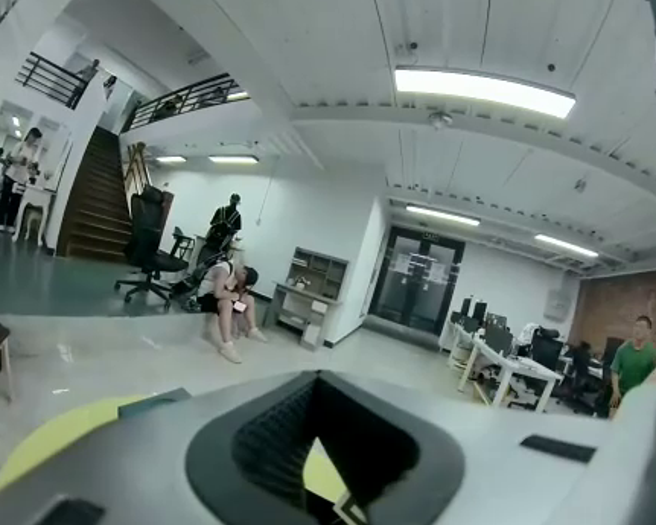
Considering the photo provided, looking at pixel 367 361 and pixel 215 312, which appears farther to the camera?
pixel 367 361

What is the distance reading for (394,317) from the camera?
4.854 metres

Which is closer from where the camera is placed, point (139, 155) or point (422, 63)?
point (422, 63)

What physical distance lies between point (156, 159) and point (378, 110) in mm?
4478

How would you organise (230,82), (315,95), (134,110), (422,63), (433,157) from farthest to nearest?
(134,110) > (230,82) > (433,157) > (315,95) > (422,63)

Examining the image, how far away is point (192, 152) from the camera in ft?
12.748

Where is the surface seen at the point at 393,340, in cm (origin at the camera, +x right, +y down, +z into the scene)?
(134.6, 158.5, 449.8)

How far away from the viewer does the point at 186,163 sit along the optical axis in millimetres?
4410

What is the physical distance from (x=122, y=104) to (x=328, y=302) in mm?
6559

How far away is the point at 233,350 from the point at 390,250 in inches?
157.36

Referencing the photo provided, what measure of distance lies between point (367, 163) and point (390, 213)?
162.0 cm

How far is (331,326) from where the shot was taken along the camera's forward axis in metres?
3.048

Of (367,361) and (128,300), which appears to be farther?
(367,361)

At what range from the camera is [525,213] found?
293.6cm

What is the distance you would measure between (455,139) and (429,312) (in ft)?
11.802

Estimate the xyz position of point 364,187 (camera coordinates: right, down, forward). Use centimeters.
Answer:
(53.0, -106.9, 319.0)

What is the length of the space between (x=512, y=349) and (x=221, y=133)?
14.893ft

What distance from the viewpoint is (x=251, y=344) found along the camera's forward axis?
7.686 feet

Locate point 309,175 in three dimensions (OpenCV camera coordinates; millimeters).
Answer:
(-279, -1374, 3478)

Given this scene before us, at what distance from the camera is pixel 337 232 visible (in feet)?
10.559

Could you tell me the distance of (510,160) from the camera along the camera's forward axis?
1993 millimetres

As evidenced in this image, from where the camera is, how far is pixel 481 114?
159.0 cm

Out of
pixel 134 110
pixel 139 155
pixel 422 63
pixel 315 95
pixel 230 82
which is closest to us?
pixel 422 63
